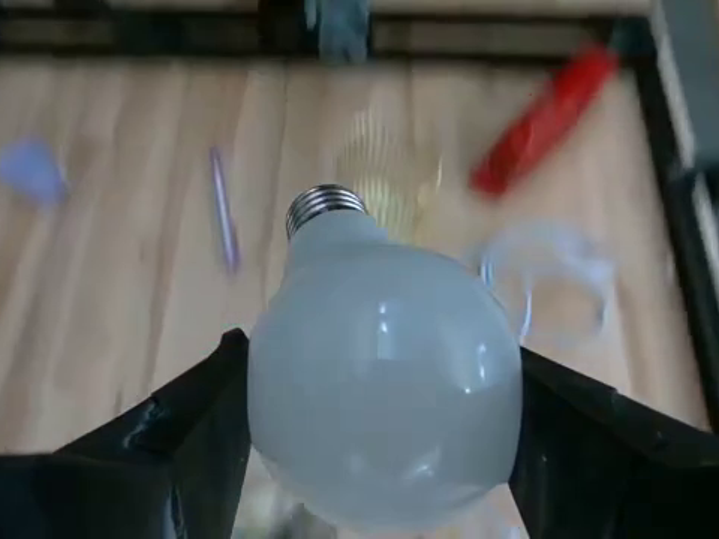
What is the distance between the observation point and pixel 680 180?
458 millimetres

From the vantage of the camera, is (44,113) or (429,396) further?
(44,113)

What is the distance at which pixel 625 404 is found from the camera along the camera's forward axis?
2.92 inches

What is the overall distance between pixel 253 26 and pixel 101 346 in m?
0.365

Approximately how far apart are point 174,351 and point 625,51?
21.10 inches

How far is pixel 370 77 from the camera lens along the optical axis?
20.35 inches

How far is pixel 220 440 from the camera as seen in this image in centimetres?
7.4

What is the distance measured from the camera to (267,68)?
0.517 metres

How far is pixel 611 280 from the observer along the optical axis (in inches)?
17.33

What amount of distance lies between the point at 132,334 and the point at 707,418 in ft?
1.553

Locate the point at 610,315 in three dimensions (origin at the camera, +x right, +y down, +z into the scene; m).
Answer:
(0.213, 0.039, 0.428)

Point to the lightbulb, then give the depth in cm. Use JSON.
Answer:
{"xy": [382, 381], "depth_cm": 8.3}

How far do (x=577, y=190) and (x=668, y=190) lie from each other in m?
0.079

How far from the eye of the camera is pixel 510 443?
88 mm

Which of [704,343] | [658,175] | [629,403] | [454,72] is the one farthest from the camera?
[454,72]

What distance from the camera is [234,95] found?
0.503 m

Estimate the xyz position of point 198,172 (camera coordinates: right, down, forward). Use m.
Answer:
(-0.158, -0.094, 0.466)

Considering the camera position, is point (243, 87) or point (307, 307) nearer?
point (307, 307)
